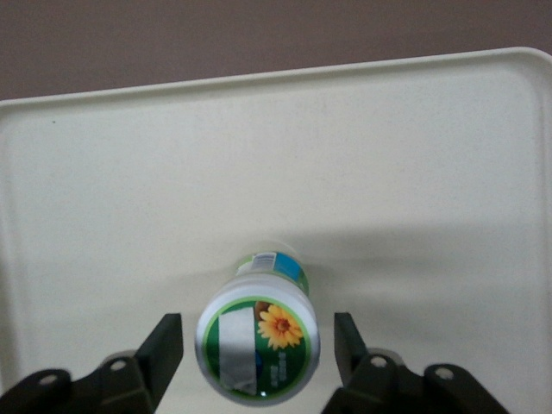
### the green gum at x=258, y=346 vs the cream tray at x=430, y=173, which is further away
the cream tray

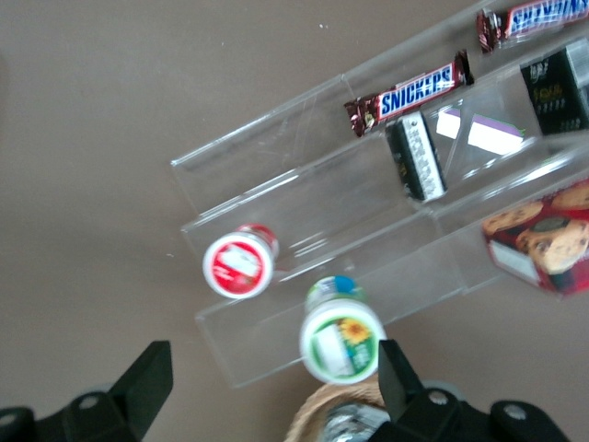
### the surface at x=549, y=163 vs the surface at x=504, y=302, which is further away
the surface at x=504, y=302

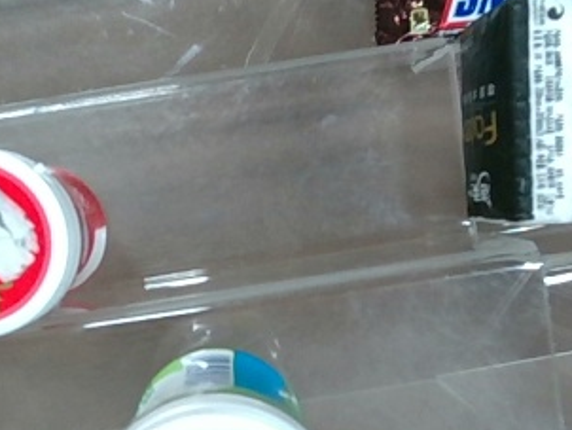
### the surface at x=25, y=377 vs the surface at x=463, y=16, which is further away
the surface at x=463, y=16

